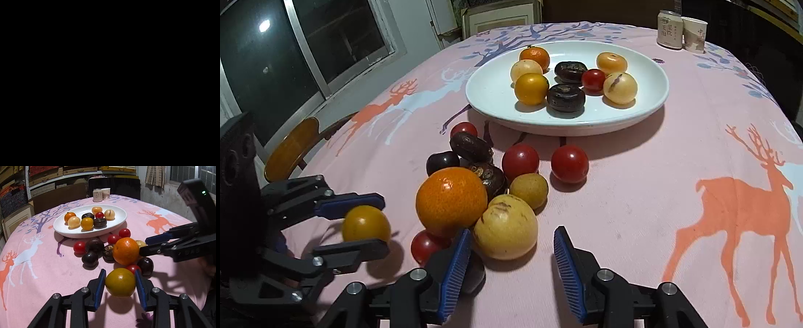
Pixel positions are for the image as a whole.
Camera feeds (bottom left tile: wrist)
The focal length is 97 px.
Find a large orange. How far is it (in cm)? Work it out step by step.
Position in the image: (126, 250)
Opposite edges: (125, 237), (126, 266)
Apparent span = √((126 - 125)² + (266 - 237)²) = 29 px
Physical span ≈ 4.6 cm
Depth = focal length · physical span / apparent span = 97 · 4.6 / 29 = 15.4 cm
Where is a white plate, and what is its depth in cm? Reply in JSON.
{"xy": [66, 229], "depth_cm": 28.5}
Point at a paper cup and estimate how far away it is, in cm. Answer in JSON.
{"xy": [106, 193], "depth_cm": 61.0}
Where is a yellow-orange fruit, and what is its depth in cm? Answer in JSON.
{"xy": [120, 283], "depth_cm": 9.7}
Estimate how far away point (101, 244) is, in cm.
19.7
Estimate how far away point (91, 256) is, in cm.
17.4
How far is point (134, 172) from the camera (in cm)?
142.0
